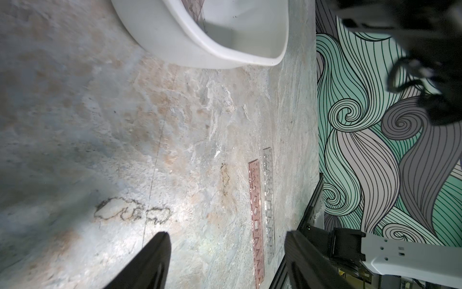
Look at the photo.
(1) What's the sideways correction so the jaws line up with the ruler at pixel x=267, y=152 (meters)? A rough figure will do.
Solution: 0.07 meters to the right
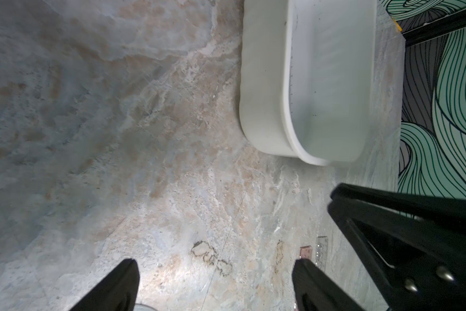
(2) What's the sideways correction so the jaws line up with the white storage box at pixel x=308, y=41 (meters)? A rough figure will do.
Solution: 0.13 meters to the right
